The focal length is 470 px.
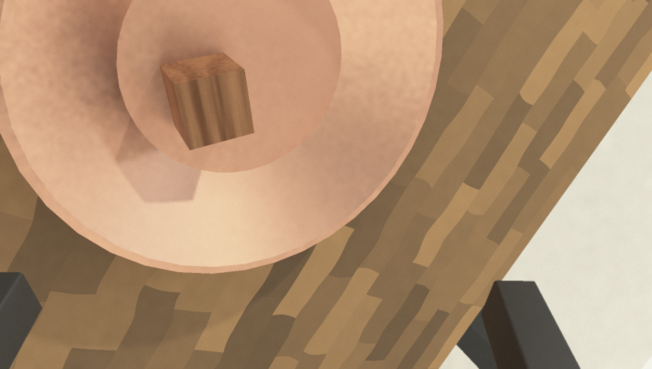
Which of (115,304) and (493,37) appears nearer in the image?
(115,304)

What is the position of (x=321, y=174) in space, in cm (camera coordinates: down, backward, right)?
(-0.4, -19.7, -0.2)

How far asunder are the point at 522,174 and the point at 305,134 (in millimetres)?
156

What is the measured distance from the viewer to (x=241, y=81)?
0.147 m

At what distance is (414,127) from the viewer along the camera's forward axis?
0.630 ft

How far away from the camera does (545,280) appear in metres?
2.285

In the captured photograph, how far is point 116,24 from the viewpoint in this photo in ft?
0.467

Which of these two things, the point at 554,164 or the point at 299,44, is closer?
the point at 299,44

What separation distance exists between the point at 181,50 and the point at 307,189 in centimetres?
7.3

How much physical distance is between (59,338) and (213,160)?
0.311ft

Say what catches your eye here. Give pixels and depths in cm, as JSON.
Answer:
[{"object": "plate", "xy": [232, 194], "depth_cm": 18.5}, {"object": "cube", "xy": [207, 99], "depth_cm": 14.5}]

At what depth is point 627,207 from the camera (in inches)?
91.97

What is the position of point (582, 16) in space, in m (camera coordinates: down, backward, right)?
(-0.087, -0.245, 0.132)

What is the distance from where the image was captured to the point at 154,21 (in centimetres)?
14.8

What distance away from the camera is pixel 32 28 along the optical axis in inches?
4.77

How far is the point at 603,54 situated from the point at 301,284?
0.694 ft

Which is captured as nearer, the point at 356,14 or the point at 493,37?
the point at 356,14

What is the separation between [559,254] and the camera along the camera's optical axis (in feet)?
7.314
